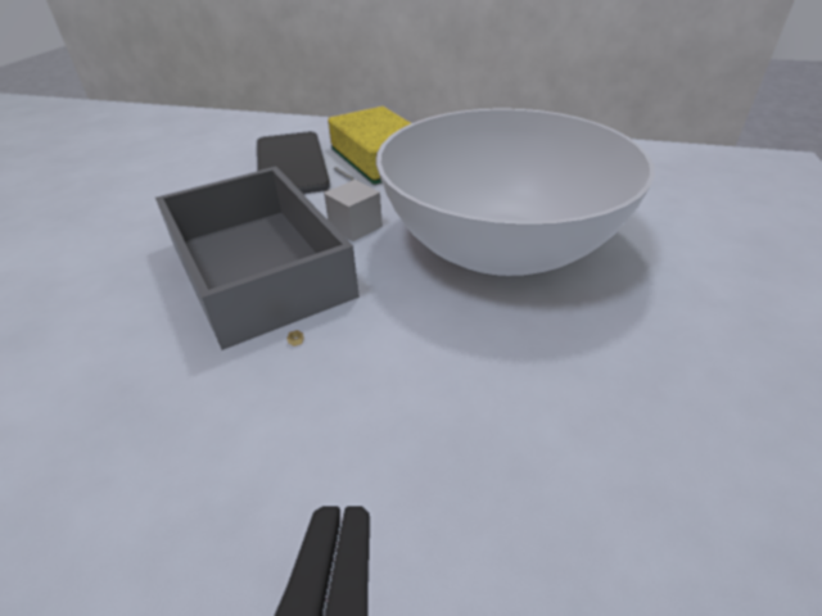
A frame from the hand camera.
Can you tell me the distance from the gripper's fingers to the drill bit? No need to be exact. 18 inches.
Which way should I jog the tool to line it up with the tray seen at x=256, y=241, left or right? For the tray, it's left.
How far do I shift left or right to line up with the bowl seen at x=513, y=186? No need to be exact. Something like 4 inches right.
